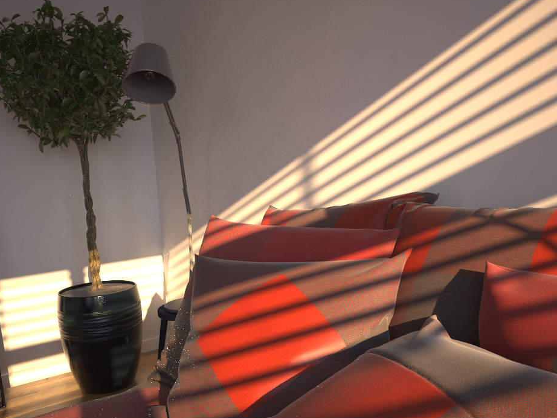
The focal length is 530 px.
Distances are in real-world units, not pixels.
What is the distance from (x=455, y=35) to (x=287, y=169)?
0.92m

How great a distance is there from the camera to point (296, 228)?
5.31 feet

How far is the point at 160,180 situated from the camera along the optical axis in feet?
11.2

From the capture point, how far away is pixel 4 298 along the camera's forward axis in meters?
2.91

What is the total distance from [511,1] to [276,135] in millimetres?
1119

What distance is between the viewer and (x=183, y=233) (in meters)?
3.22

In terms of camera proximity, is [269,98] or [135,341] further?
[135,341]

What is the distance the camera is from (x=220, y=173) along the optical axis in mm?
2798

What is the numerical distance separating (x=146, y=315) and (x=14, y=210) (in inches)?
40.6

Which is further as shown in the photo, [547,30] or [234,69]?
[234,69]

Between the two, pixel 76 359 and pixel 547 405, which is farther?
pixel 76 359

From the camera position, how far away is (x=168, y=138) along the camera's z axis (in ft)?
10.7

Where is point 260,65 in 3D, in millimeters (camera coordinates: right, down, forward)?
(-80, -639, 2434)

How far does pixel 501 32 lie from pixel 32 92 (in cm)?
201

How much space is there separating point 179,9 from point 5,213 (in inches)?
57.8

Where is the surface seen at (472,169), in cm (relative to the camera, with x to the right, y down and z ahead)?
(58, -12, 163)

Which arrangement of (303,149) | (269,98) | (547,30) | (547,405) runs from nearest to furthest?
(547,405)
(547,30)
(303,149)
(269,98)

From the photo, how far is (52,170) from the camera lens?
3063 millimetres

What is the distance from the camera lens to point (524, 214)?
1258mm

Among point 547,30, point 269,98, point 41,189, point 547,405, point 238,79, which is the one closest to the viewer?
point 547,405

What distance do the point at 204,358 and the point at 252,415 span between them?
0.66ft

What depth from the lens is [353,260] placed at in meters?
1.38

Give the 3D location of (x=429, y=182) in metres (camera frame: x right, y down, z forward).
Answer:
(0.49, -0.09, 1.76)
